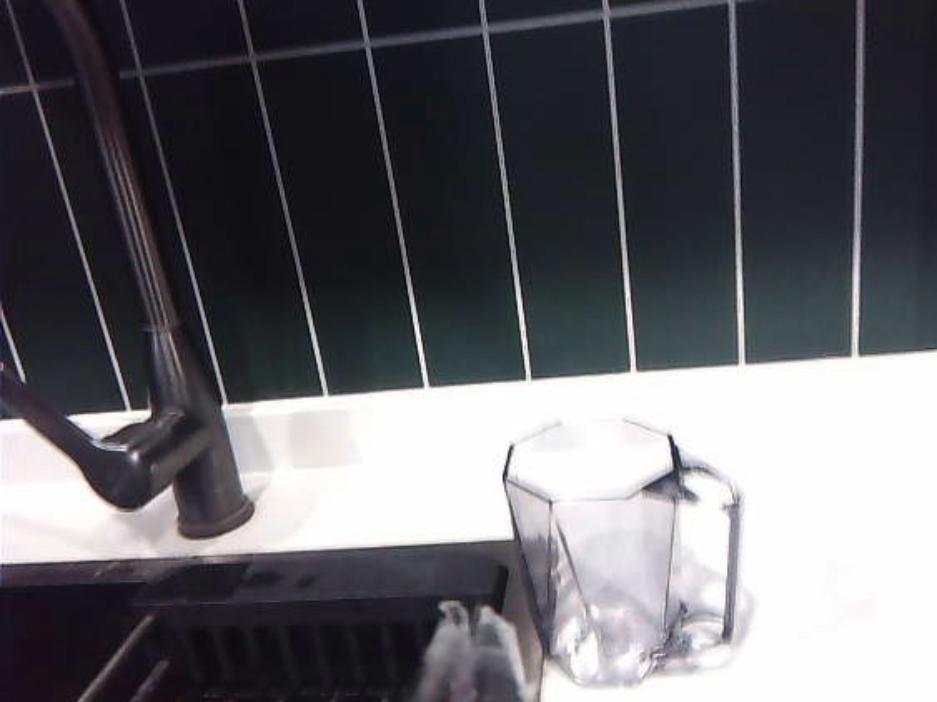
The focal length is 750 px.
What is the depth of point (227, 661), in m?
0.440
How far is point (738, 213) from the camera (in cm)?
50.9
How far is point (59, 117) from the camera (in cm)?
51.5
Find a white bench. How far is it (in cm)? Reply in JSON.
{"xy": [901, 513], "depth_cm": 44.8}
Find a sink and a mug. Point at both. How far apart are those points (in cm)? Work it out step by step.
Sink: at (248, 644), depth ≈ 43.6 cm
Mug: at (606, 546), depth ≈ 31.5 cm
Gap across the image ≈ 21.4 cm
Depth gap = 43.6 − 31.5 = 12.1 cm
Total distance = √(gap across the image² + depth gap²) = √(21.4² + 12.1²) = 24.6 cm
